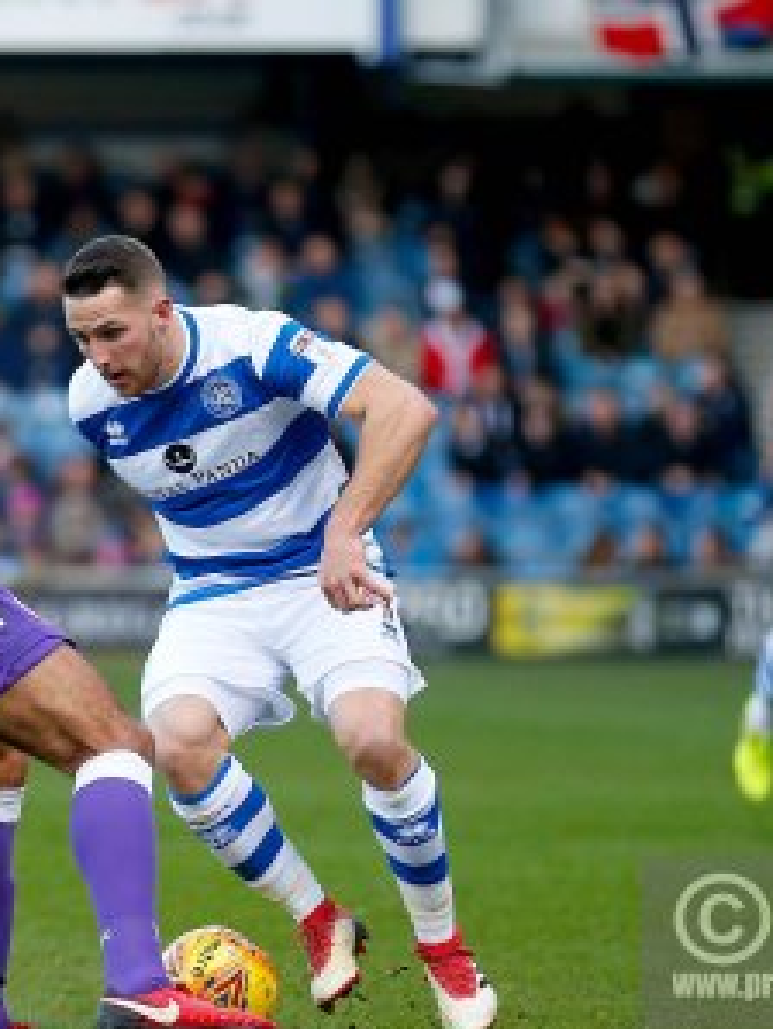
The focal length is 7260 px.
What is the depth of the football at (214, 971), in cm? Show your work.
Edge pixels: (164, 950), (278, 999)
Real size ≈ 30.8 cm
Size in pixels = √((278 − 164)² + (999 − 950)²) = 124 px
Depth = focal length × real size ÷ size in pixels = 7260 × 30.8 ÷ 124 = 1803.3 cm
